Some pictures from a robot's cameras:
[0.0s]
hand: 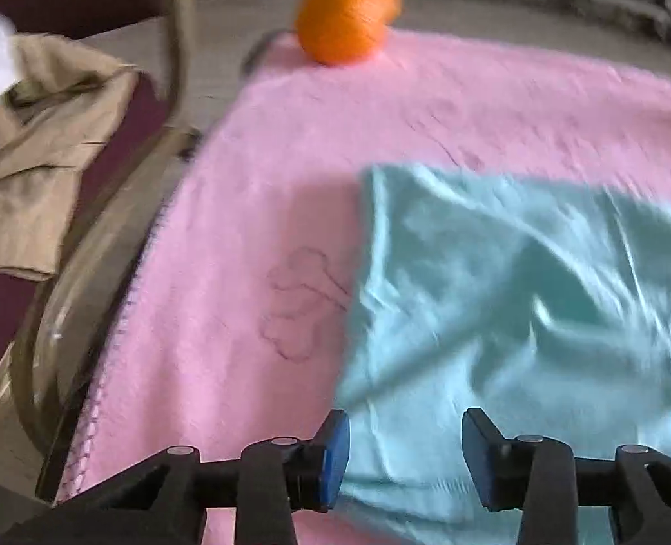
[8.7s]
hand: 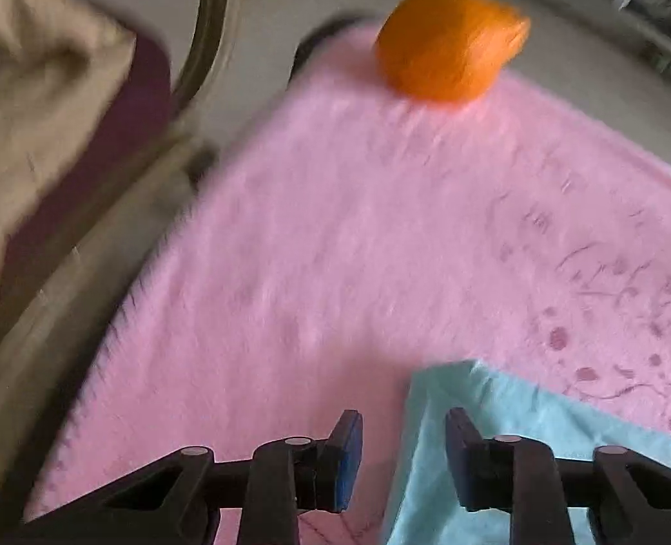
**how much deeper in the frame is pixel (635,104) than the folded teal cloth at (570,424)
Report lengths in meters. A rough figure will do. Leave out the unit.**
1.18

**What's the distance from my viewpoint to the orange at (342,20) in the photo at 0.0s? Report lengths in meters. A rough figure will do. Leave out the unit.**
0.42

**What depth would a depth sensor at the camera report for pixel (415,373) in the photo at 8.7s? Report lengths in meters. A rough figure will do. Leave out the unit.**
0.21

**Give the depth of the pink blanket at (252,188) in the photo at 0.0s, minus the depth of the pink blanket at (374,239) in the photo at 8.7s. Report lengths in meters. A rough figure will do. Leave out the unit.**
0.07

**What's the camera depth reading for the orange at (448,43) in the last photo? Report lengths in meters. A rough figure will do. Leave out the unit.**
0.29

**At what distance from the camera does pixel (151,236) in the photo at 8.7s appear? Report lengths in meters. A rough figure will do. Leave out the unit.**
0.25

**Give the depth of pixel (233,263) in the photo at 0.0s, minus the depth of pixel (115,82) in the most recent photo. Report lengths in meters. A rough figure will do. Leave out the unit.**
0.07

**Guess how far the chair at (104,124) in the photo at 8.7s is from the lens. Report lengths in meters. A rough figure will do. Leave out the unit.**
0.22

